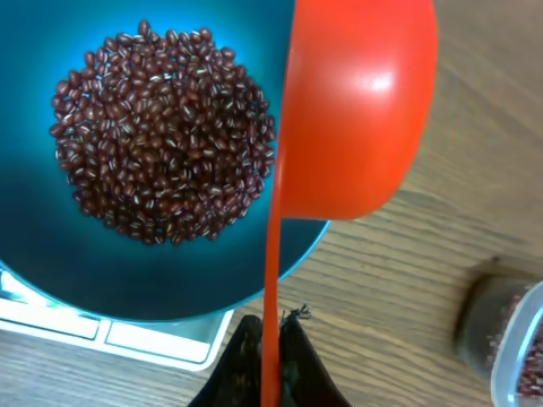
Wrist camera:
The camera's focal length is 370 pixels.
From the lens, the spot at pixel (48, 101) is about 18.8 cm away.
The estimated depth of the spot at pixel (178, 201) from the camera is 20.6 cm.
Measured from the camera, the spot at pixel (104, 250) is 18.8 cm away.
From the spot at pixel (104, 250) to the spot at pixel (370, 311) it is 20.6 cm.
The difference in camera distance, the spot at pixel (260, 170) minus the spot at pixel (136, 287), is 4.2 cm.
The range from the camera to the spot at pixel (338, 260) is 28.4 cm.
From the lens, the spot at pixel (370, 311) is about 29.5 cm away.
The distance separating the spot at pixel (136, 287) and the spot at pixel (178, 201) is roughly 5.2 cm.
